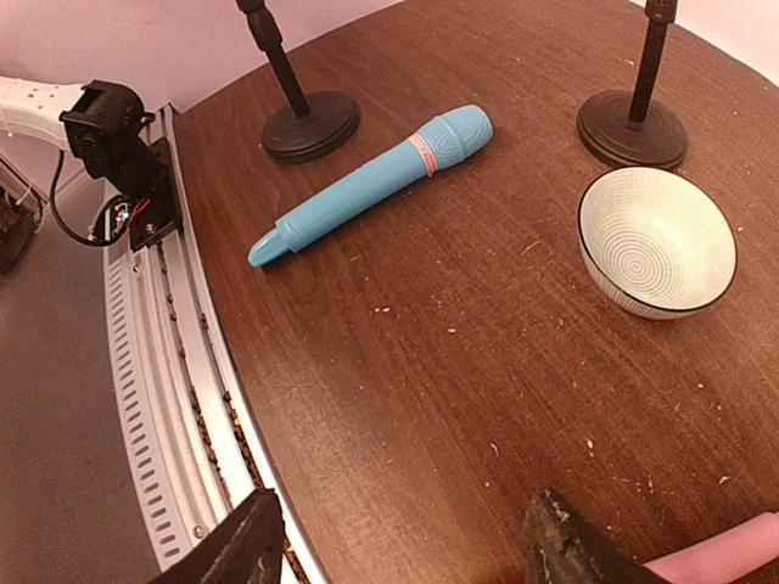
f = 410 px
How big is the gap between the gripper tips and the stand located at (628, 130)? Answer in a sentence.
Measured at the fingertips, my distance to the stand located at (628, 130) is 36.1 cm.
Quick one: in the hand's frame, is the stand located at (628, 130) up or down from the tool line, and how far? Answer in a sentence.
The up/down offset of the stand located at (628, 130) from the tool axis, in the end effector's frame, is 9.2 cm up.
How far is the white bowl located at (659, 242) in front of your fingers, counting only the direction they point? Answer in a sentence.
The remaining forward travel before the fingers are even with the white bowl is 18.6 cm.
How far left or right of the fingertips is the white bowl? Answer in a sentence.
The left/right displacement of the white bowl relative to the tool tip is 18.9 cm right.
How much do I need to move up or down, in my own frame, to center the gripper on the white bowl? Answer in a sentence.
In the end effector frame, the vertical misalignment between the approach axis and the white bowl is 1.5 cm up.
